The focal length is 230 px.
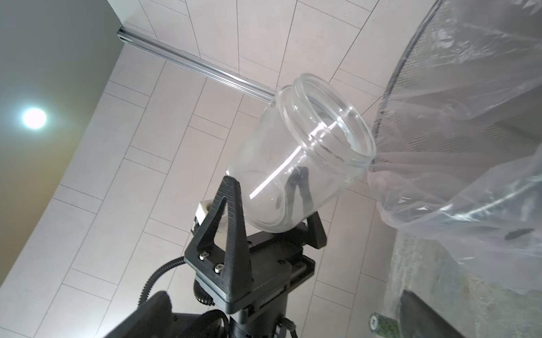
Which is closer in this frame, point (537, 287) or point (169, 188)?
point (537, 287)

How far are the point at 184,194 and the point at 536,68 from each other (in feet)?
2.355

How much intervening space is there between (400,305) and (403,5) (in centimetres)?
43.7

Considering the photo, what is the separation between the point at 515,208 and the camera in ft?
0.387

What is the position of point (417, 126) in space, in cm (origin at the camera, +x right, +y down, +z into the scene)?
(19.3, -5.2, 29.4)

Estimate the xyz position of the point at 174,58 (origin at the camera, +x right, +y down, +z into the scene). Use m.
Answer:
(-0.295, -0.316, 0.724)

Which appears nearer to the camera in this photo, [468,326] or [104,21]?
[468,326]

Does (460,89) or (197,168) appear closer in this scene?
(460,89)

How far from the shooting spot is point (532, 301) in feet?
1.014

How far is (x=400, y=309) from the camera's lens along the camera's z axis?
0.290 ft

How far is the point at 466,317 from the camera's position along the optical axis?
1.274 ft

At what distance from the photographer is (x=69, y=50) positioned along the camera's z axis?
582mm

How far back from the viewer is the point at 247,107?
74.0 centimetres

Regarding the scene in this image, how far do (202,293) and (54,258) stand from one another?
669mm

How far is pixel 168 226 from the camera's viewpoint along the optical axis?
673mm

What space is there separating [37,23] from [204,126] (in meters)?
0.391

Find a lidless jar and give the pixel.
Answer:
[300, 149]

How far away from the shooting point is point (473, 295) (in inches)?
15.37
